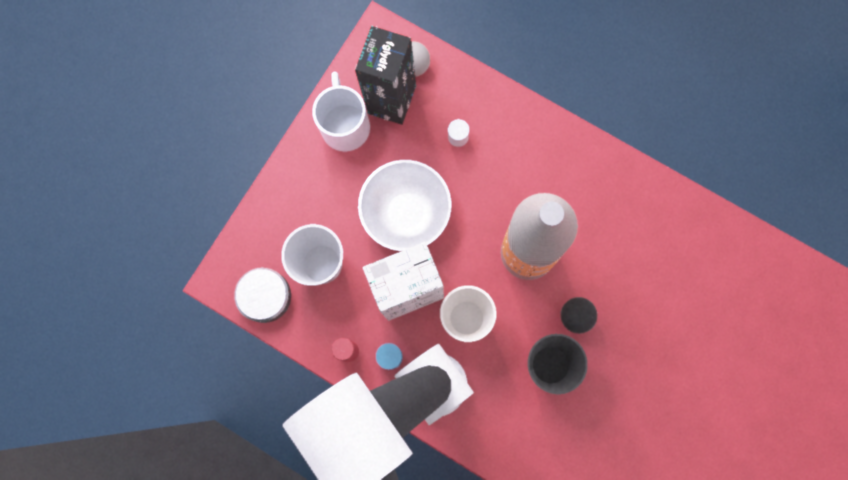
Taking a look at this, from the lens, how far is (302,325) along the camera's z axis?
1.340 m

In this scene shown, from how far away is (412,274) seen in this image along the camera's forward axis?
3.883 ft

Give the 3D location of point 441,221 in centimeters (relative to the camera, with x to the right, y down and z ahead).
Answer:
(2.8, -2.9, 133.3)

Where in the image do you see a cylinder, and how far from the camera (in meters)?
[345,350], 1.253 meters

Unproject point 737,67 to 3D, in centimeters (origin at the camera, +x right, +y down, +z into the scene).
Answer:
(82.4, -45.3, 221.3)

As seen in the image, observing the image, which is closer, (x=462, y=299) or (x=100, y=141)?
(x=462, y=299)

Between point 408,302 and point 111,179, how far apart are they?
1.306 metres

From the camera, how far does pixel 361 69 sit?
120.1 cm

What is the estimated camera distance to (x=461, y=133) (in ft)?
4.416

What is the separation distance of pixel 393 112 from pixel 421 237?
0.204 metres

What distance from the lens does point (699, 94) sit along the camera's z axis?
86.76 inches

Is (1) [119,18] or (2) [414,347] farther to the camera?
(1) [119,18]

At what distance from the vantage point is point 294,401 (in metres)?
2.096

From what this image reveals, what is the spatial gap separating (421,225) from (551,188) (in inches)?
8.65

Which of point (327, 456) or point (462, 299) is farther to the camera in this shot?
point (462, 299)

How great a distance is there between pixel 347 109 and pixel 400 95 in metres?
0.150

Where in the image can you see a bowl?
(404, 205)

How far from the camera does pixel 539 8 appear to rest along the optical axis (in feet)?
7.404

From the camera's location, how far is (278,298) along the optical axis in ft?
4.309
